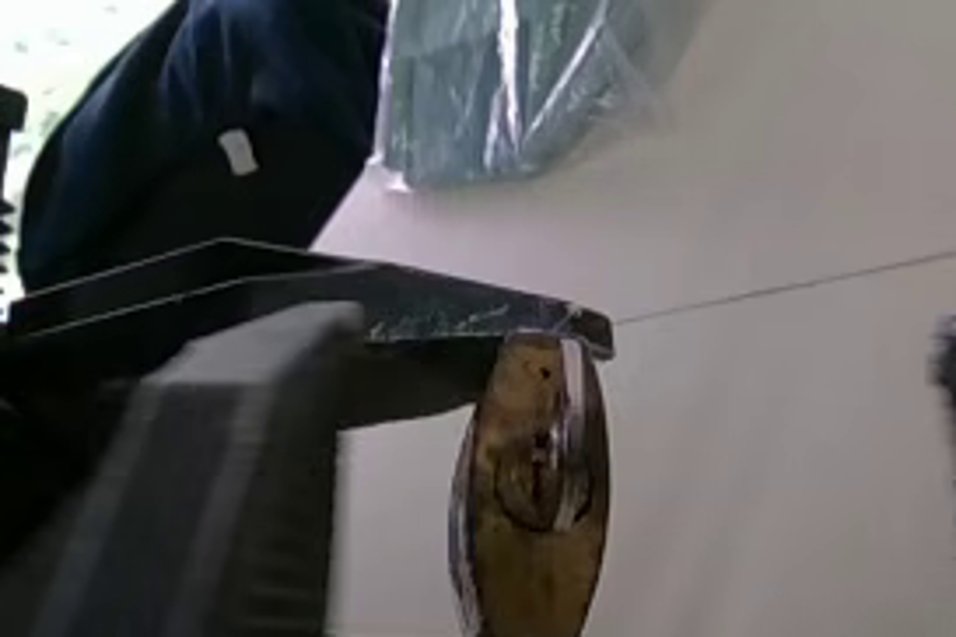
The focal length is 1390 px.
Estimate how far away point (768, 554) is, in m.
0.304
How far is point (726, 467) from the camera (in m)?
0.337
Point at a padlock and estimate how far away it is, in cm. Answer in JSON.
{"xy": [534, 488], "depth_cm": 12.7}
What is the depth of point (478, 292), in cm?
13.2
